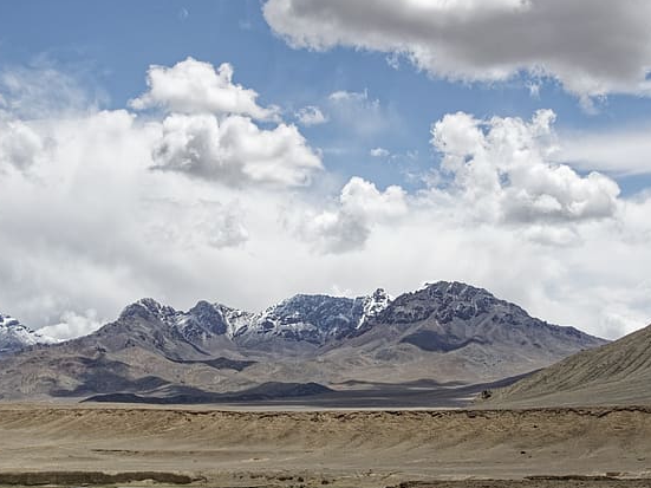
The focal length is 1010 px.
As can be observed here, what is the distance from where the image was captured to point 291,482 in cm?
7608

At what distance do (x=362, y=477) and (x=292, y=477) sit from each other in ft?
18.7

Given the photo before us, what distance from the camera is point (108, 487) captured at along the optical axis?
7648cm

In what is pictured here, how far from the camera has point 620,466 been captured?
72841mm

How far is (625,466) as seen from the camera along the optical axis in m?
72.5

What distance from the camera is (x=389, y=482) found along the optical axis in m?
71.6

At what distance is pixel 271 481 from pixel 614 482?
40869 millimetres

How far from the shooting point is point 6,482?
76.5 m

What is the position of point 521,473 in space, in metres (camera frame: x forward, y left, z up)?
(71.46, -14.04, -16.41)

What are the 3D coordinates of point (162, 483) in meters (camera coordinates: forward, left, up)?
(78.13, 12.64, -18.62)

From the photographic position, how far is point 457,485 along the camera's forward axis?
3800cm

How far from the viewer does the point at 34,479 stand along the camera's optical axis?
7989cm

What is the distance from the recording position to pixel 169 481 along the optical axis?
78993mm

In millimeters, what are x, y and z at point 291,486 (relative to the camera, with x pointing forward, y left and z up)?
(73523, 2507, -17752)
